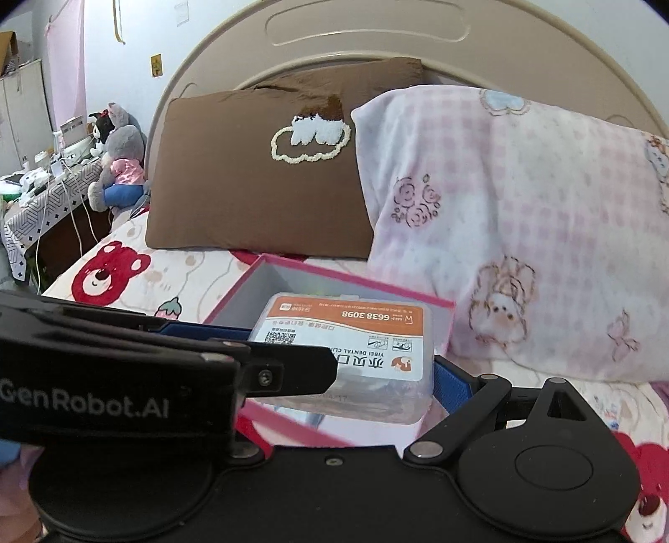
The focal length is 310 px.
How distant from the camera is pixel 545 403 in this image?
0.220 feet

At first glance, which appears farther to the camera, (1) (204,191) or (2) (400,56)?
(1) (204,191)

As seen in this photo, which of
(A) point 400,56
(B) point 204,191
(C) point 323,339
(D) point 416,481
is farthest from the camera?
(B) point 204,191

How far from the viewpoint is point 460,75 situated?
15.08 inches

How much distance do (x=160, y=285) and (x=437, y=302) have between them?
1.794ft

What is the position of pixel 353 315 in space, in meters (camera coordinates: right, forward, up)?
(0.009, 0.138, -0.012)

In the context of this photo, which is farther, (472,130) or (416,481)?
(472,130)

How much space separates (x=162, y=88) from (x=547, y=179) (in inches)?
45.52

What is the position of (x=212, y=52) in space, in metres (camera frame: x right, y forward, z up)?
(-0.295, 0.555, 0.579)

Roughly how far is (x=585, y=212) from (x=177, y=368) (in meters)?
0.46

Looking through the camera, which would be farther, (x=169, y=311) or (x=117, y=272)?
(x=117, y=272)

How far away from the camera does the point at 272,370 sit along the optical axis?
9.2 centimetres

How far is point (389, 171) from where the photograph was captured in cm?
41.3

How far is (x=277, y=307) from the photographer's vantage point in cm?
14.5

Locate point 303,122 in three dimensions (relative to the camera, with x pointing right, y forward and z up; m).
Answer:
(-0.051, 0.478, 0.286)

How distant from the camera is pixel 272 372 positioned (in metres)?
0.09

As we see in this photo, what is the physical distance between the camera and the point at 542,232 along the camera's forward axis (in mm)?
340

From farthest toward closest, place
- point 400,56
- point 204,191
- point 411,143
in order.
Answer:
point 204,191, point 400,56, point 411,143

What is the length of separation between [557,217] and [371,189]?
27.4 centimetres

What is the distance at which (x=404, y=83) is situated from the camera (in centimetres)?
39.5

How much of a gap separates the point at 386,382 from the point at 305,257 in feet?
1.64

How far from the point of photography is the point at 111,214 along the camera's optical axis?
101.8cm

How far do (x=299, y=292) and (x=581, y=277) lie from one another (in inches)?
16.53
